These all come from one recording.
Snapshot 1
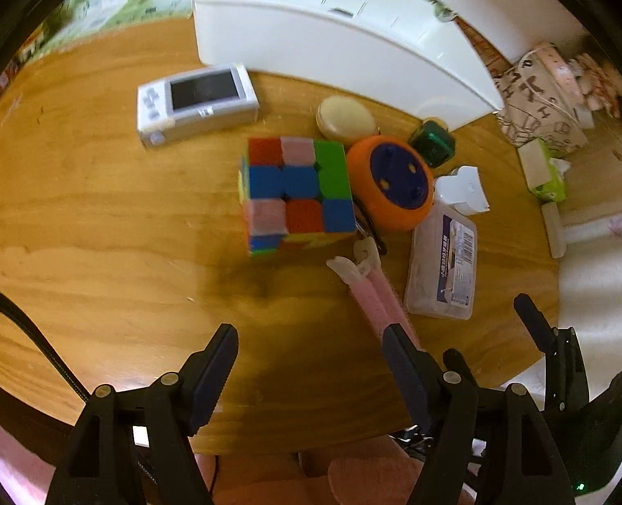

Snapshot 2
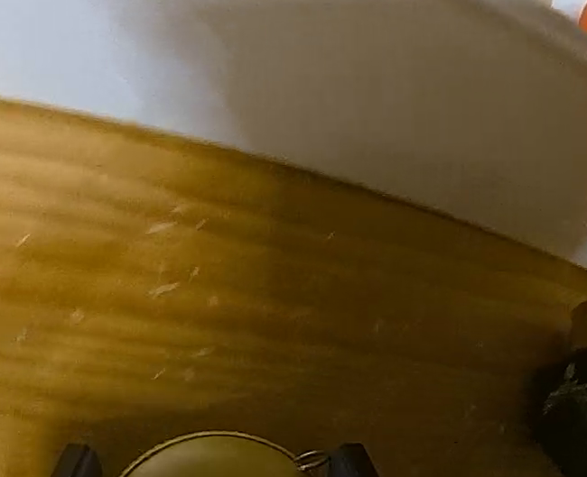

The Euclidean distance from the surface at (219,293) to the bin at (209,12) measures 69 mm.
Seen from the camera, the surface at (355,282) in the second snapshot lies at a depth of 148 mm.
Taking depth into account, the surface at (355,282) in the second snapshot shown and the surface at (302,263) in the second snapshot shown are 16 mm apart.
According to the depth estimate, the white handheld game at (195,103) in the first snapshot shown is 137 mm from the camera.
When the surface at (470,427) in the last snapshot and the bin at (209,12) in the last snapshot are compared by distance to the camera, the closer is the bin at (209,12) in the last snapshot.
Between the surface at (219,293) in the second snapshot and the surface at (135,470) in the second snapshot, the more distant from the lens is the surface at (219,293) in the second snapshot.
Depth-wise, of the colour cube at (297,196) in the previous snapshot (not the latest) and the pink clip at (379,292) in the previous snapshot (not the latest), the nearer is the colour cube.
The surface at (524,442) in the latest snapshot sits 151 mm from the camera.
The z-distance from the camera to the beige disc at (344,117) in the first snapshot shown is 181 mm.
